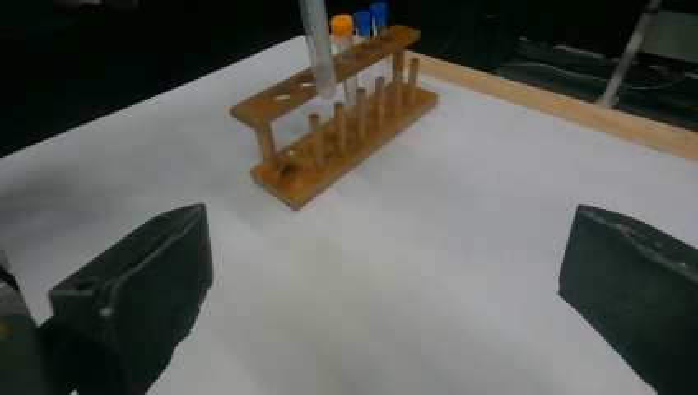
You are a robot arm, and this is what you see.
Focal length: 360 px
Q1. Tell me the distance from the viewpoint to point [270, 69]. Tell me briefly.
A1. Seen from the camera, point [270, 69] lies at a depth of 54.7 centimeters.

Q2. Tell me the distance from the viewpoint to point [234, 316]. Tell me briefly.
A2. Seen from the camera, point [234, 316] lies at a depth of 25.6 centimeters.

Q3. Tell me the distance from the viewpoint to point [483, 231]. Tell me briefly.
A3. Seen from the camera, point [483, 231] lies at a depth of 30.1 centimeters.

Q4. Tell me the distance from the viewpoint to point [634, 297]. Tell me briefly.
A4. Seen from the camera, point [634, 297] lies at a depth of 6.6 centimeters.

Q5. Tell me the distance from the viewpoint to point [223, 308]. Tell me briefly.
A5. Seen from the camera, point [223, 308] lies at a depth of 26.1 centimeters.

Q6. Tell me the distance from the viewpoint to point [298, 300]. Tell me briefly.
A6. Seen from the camera, point [298, 300] lies at a depth of 26.3 centimeters.

